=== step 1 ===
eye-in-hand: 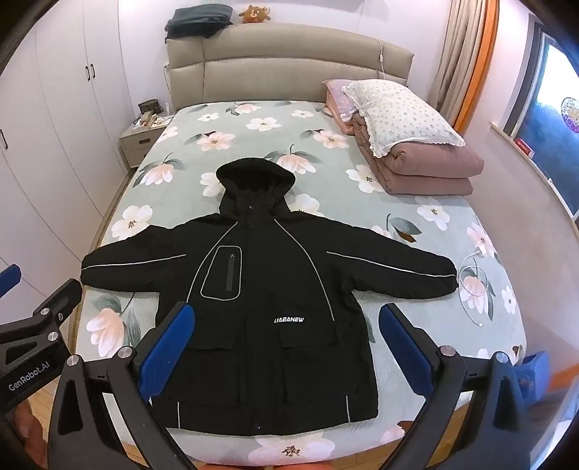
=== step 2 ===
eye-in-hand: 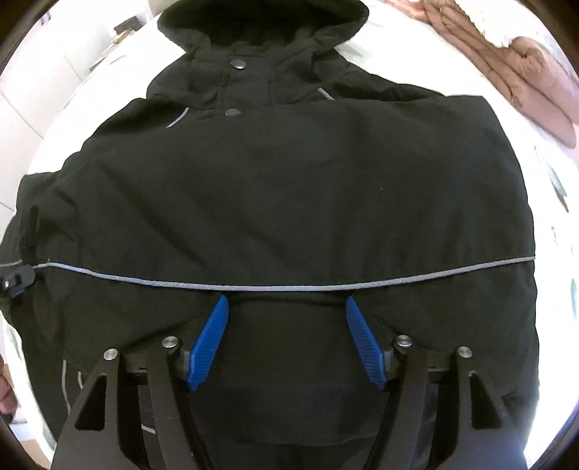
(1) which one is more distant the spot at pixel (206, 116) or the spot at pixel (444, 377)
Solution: the spot at pixel (206, 116)
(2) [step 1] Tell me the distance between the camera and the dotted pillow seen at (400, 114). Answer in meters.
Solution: 0.786 m
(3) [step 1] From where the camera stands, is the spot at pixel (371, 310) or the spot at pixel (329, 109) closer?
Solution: the spot at pixel (371, 310)
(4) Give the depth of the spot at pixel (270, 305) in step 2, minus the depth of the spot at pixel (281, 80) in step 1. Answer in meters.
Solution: -1.199 m
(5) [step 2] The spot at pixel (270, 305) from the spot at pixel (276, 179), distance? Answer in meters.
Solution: 0.071 m
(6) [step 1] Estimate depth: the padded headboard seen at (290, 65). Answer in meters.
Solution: 1.234 m
